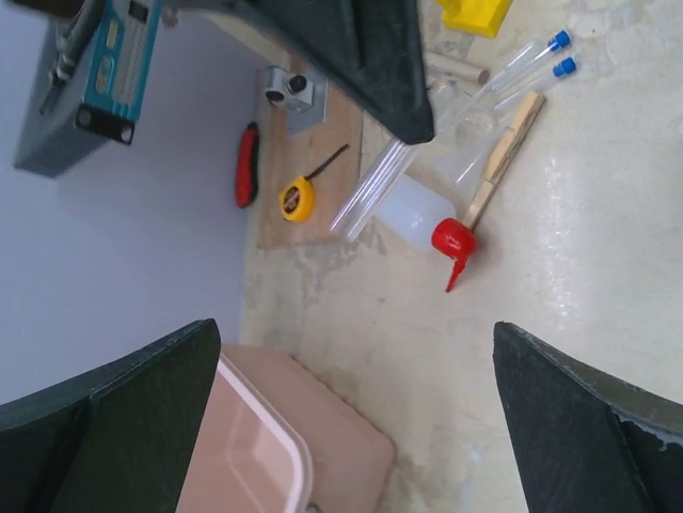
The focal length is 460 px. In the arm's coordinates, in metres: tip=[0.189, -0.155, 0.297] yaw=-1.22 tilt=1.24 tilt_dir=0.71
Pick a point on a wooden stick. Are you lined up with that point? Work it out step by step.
Wooden stick: at (505, 152)
Where the gripper would land if lowered vertically: (641, 358)
Offset right in the picture ≈ -0.087 m
Offset up in the picture ≈ 0.193 m
Picture right, in the arm's axes = (cos(yaw), sin(yaw)) = (cos(-1.22), sin(-1.22)) = (0.344, -0.939)
Picture up, in the arm's axes = (-sin(yaw), cos(yaw)) = (0.939, 0.344)
Move = offset right * picture right + offset up * picture up = -0.087 * (0.344, -0.939) + 0.193 * (0.939, 0.344) = (0.151, 0.148) m
Goal = tip + move = (0.189, -0.155) + (0.151, 0.148) = (0.340, -0.007) m
Length of the move = sqrt(0.151^2 + 0.148^2) = 0.211 m
Lined up (within 0.02 m)? 0.211 >= 0.02, so no
